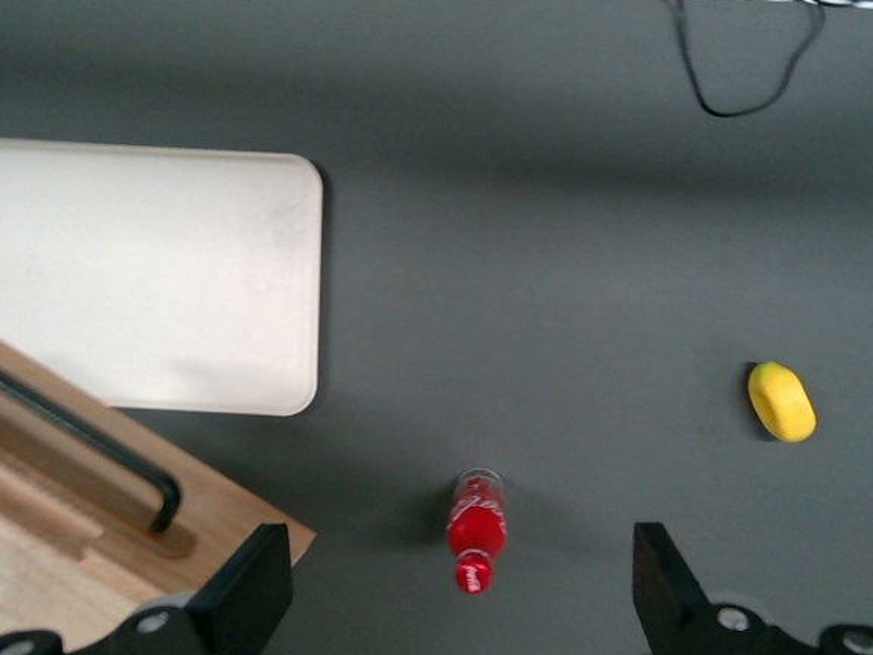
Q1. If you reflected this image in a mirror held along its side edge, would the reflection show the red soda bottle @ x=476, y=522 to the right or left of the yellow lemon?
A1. Right

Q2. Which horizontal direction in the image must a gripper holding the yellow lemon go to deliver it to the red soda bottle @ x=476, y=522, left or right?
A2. Left

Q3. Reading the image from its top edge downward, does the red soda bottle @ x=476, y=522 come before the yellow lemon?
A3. No

